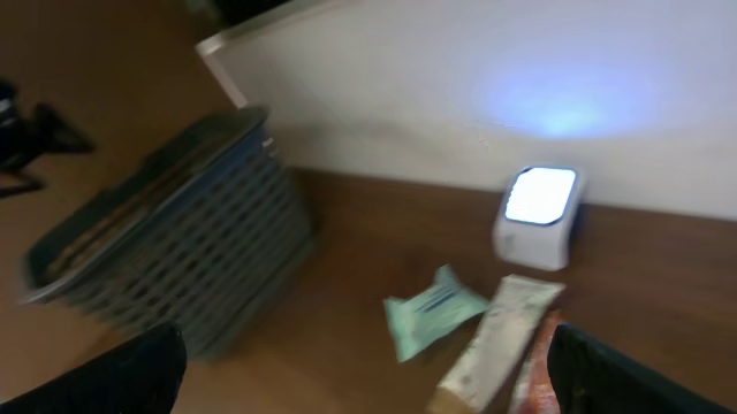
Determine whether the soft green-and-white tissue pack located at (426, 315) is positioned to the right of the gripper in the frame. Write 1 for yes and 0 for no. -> 1
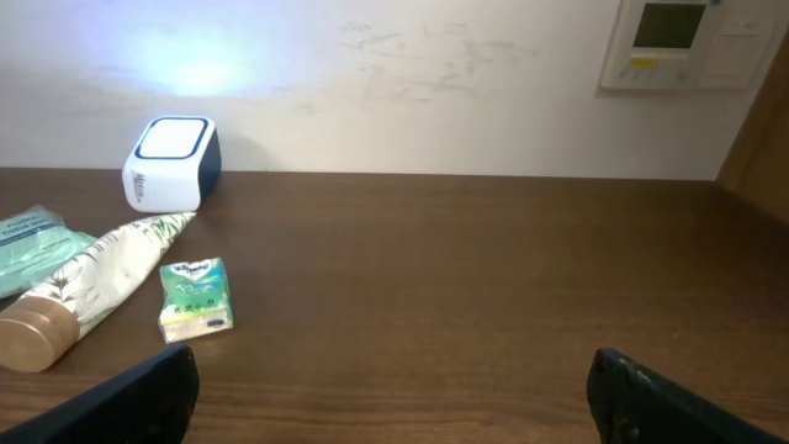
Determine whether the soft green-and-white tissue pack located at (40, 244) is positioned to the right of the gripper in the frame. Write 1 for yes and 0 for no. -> 0
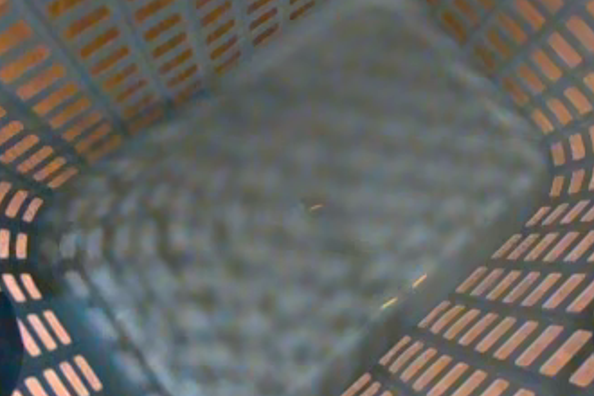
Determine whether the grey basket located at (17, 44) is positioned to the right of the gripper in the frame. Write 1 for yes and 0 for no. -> 0
